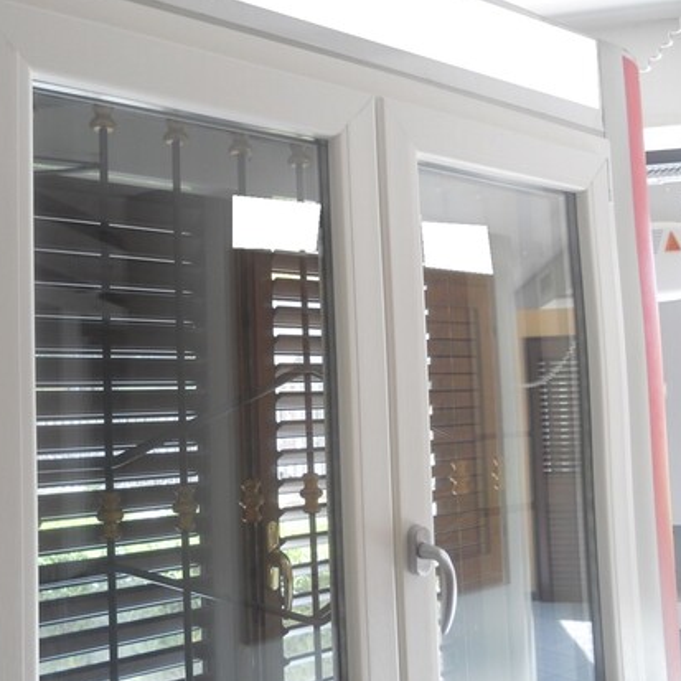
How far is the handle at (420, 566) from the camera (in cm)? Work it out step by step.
Edges: (410, 526), (454, 619)
Real size ≈ 15.0 cm
Size in pixels = sqrt((454 - 410)^2 + (619 - 526)^2) = 103 px
Focal length ≈ 770 px
Distance from the camera = focal length * real size / size in pixels = 770 * 15.0 / 103 = 112.1 cm
